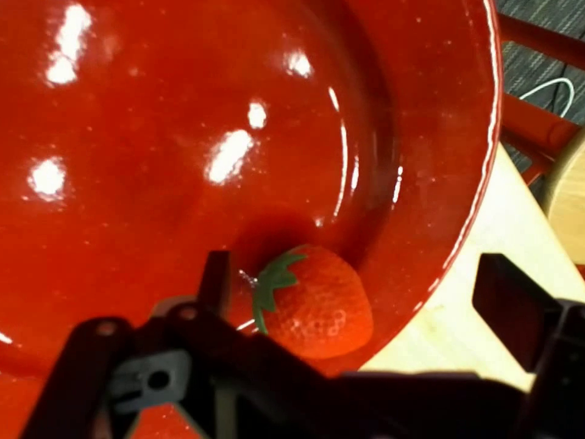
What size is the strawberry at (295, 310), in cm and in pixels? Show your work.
Actual size ≈ 4.4 cm
Opposite edges: (256, 326), (361, 284)
Size in pixels = √((361 − 256)² + (326 − 284)²) = 113 px
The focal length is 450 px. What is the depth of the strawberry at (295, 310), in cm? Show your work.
Distance from the camera = focal length × actual size / size in pixels = 450 × 4.4 / 113 = 17.5 cm
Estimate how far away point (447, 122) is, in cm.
16.3
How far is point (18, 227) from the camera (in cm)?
15.9
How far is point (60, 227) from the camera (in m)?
0.16
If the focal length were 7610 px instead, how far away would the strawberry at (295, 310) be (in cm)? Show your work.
Distance from the camera = focal length × actual size / size in pixels = 7610 × 4.4 / 113 = 296.3 cm
